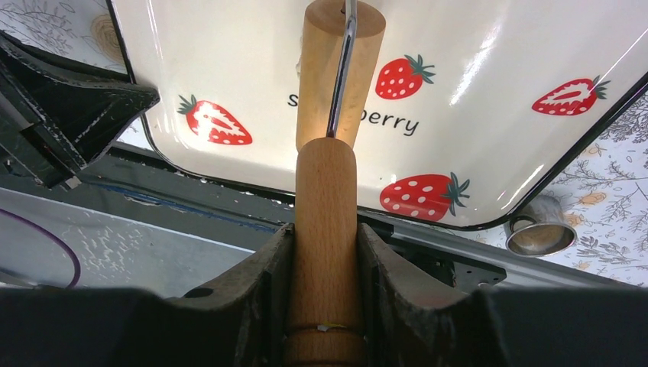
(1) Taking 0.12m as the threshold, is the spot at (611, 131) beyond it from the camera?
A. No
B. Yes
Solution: B.
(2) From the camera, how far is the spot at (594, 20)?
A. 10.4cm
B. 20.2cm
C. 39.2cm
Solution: B.
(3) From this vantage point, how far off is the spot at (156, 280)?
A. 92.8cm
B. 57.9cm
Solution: B.
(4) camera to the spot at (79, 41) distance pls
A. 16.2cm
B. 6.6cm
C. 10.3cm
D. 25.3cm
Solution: D.
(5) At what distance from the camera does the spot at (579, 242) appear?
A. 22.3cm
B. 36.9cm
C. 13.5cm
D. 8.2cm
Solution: B.
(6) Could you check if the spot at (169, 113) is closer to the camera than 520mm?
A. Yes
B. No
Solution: A.
